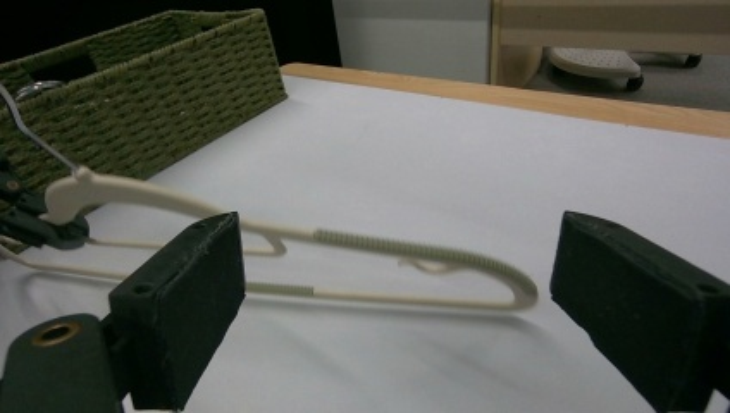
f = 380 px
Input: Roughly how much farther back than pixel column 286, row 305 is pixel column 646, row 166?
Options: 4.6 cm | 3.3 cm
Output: 4.6 cm
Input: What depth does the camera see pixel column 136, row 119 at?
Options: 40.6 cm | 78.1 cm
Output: 40.6 cm
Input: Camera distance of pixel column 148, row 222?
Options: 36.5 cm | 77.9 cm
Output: 36.5 cm
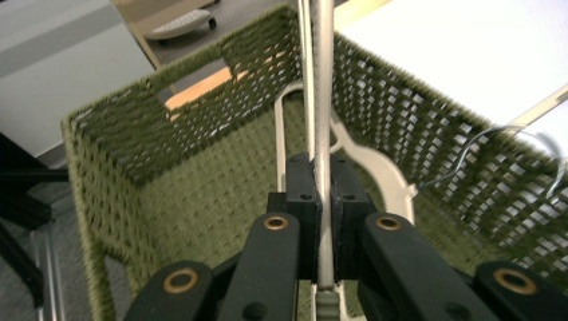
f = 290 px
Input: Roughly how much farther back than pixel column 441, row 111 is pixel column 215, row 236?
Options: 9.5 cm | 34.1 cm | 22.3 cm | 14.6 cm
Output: 9.5 cm
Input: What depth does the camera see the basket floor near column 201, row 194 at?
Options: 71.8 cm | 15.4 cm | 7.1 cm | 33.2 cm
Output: 33.2 cm
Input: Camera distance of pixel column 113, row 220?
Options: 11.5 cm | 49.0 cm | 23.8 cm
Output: 23.8 cm
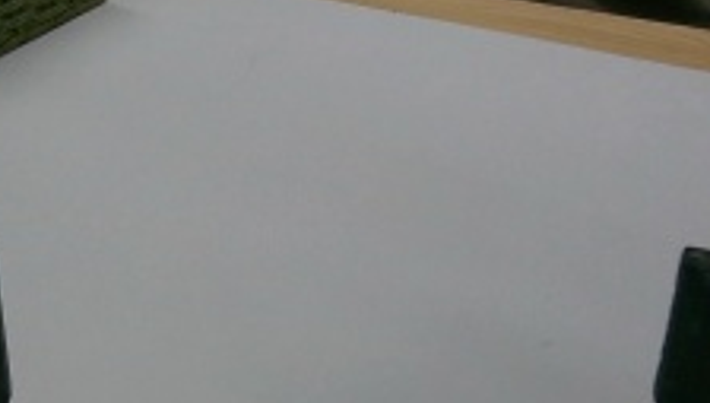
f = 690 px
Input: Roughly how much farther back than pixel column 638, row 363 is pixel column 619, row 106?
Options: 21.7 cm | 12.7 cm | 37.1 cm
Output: 12.7 cm
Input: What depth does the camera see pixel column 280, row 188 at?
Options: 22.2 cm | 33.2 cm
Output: 33.2 cm
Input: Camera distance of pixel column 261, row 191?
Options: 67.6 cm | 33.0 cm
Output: 33.0 cm
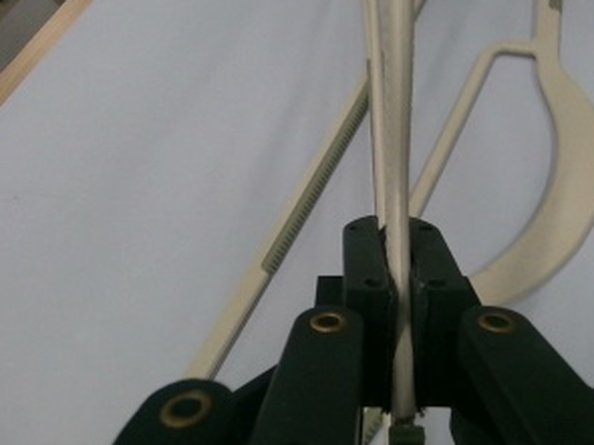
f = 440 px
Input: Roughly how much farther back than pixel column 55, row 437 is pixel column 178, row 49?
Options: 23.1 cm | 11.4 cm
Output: 11.4 cm
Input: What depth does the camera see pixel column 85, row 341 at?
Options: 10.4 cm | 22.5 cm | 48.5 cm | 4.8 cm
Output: 22.5 cm
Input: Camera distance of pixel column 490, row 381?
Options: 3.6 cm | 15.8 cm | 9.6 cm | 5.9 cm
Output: 5.9 cm
